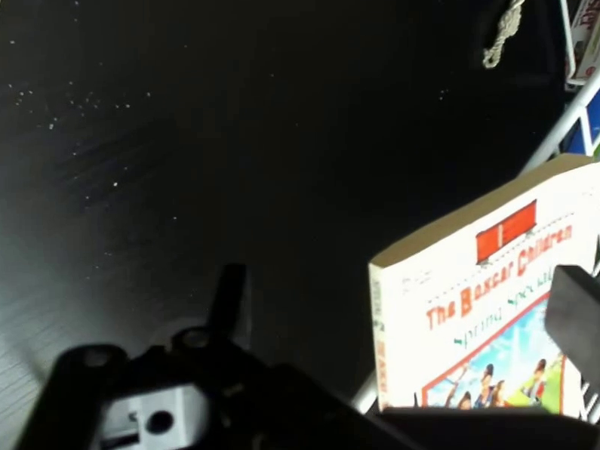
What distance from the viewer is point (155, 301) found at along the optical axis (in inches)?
13.82

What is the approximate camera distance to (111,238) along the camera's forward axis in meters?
0.320

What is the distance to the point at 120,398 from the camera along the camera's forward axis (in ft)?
0.325

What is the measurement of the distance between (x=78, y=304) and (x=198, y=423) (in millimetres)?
226

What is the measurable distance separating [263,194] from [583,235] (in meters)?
0.208

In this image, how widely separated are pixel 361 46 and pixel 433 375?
0.286 metres

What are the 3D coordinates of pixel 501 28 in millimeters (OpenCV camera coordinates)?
(191, -187, 529)

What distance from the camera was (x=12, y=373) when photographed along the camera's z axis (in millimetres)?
300

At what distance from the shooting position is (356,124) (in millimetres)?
438

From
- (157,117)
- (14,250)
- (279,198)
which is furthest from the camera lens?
(279,198)

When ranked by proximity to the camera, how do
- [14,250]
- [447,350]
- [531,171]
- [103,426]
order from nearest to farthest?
[103,426] < [447,350] < [531,171] < [14,250]

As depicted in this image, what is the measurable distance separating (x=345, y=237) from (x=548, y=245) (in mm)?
232

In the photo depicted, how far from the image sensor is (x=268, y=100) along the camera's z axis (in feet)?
1.225

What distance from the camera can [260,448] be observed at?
0.097 m

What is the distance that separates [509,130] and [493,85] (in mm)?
65

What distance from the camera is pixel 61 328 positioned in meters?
0.313

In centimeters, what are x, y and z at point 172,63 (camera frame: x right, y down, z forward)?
(-7.4, -9.4, 32.0)

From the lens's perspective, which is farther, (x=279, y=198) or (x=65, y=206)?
(x=279, y=198)

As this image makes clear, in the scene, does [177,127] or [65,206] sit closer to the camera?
[65,206]

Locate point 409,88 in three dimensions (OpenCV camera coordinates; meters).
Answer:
(0.093, -0.116, 0.471)

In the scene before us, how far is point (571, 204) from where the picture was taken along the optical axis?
0.800 feet

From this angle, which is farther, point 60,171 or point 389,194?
point 389,194

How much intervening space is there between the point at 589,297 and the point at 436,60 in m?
0.387
